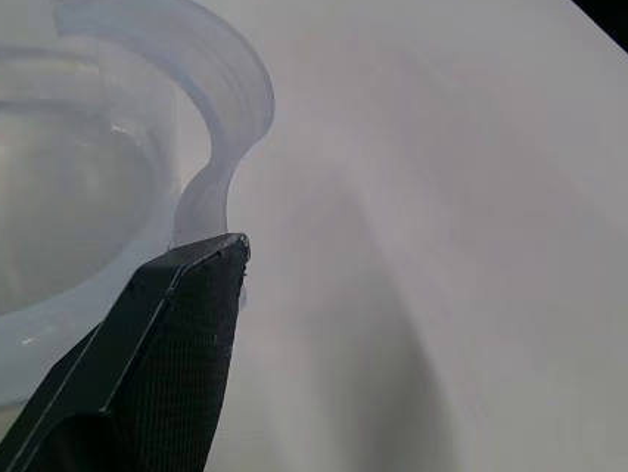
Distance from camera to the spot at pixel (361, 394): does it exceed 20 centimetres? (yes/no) no
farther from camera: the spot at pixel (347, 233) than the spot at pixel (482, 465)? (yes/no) yes
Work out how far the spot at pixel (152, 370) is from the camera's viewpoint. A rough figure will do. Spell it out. seven centimetres
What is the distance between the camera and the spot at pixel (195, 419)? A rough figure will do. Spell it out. eight centimetres
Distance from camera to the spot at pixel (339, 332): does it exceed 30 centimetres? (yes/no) no
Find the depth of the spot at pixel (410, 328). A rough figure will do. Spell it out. fifteen centimetres
